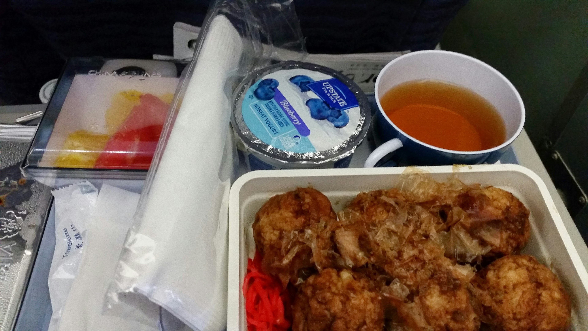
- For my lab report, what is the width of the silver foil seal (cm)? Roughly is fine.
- 7 centimetres
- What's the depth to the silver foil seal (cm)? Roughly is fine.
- 29 centimetres
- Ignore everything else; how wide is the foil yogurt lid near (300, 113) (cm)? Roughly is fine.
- 7 centimetres
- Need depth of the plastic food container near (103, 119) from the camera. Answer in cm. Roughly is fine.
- 33 centimetres
